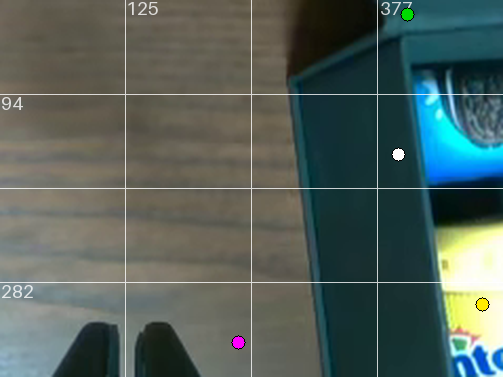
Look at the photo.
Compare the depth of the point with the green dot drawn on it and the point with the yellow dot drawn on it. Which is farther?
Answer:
Between the point with the green dot drawn on it and the point with the yellow dot drawn on it, the object deeper in the scene is the point with the yellow dot drawn on it.
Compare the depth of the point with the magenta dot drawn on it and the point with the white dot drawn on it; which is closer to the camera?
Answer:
Checking the point with the magenta dot drawn on it against the point with the white dot drawn on it, the one with less depth is the point with the white dot drawn on it.
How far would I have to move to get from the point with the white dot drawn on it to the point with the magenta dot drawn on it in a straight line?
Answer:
Taking depth into account, the point with the white dot drawn on it and the point with the magenta dot drawn on it are 10.3 centimetres apart.
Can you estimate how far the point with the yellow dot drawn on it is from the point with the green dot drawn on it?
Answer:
Straight-line distance, the point with the green dot drawn on it to the point with the yellow dot drawn on it: 10.1 centimetres.
